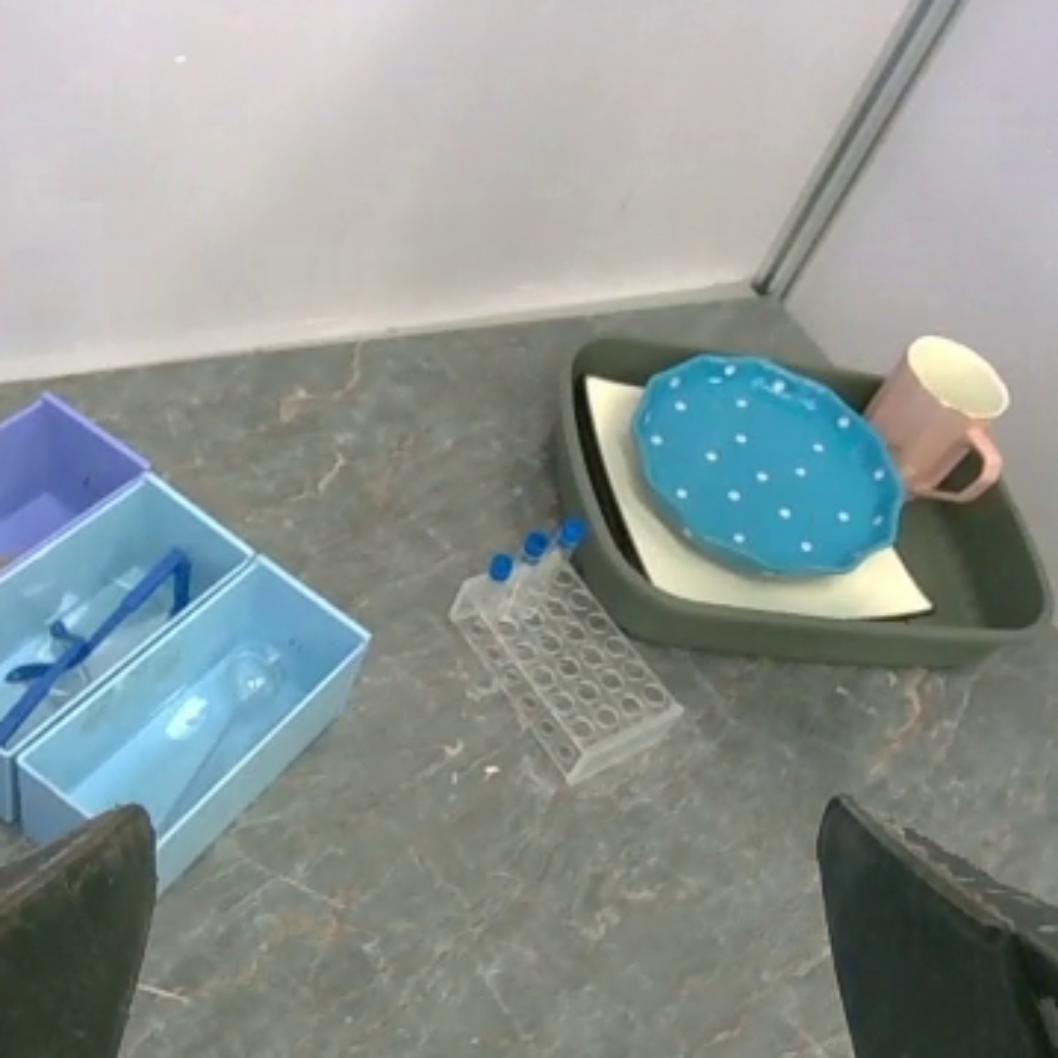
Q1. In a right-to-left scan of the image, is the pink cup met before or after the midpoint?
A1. before

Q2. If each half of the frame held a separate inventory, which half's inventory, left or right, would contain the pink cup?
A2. right

